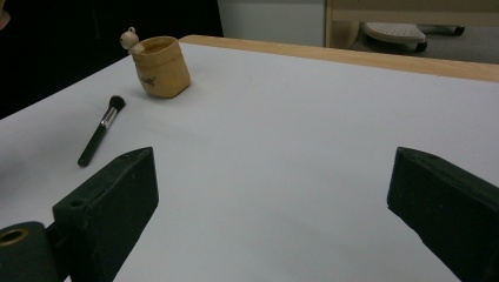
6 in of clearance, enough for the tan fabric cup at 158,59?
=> Yes
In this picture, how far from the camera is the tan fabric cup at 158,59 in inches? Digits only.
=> 14.6
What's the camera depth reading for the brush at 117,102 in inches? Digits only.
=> 16.1
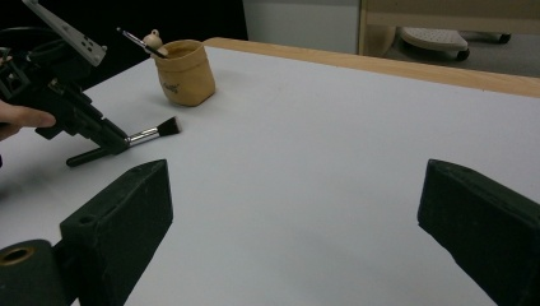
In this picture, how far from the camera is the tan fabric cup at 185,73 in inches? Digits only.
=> 15.2
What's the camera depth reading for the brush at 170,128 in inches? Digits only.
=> 14.5
